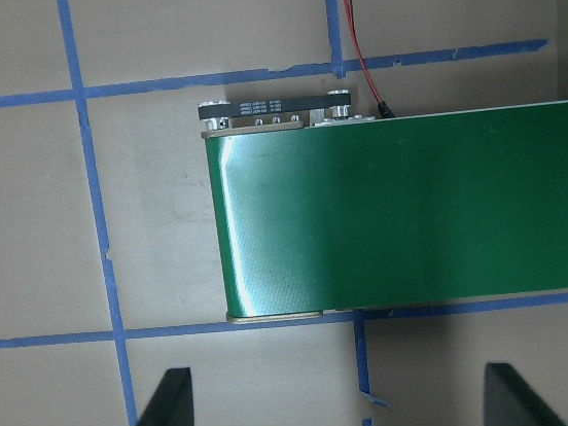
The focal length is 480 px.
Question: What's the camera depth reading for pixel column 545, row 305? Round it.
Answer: 18 inches

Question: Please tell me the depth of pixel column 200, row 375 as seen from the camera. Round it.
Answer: 19 inches

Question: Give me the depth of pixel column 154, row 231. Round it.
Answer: 18 inches

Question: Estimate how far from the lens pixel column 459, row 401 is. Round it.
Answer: 19 inches

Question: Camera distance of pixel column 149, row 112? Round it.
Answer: 17 inches

